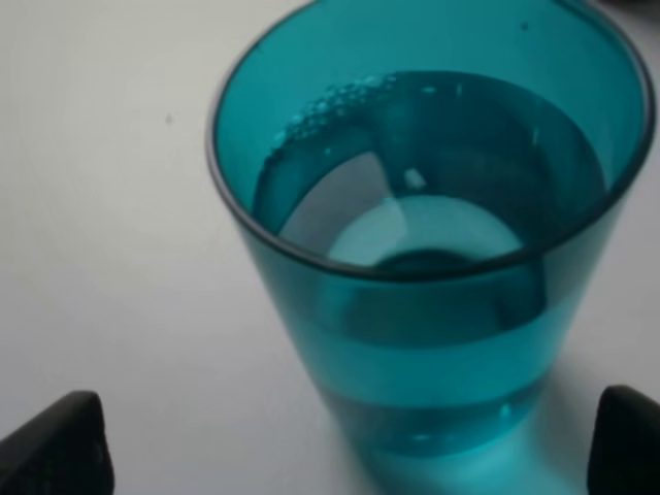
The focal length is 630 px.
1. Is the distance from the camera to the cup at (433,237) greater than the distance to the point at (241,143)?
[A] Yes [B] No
A
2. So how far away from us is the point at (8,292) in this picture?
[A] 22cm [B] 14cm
A
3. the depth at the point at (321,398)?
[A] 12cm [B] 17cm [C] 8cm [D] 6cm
B
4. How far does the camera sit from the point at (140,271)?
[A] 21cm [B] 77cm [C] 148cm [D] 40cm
A
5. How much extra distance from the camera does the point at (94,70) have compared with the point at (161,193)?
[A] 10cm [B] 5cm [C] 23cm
B
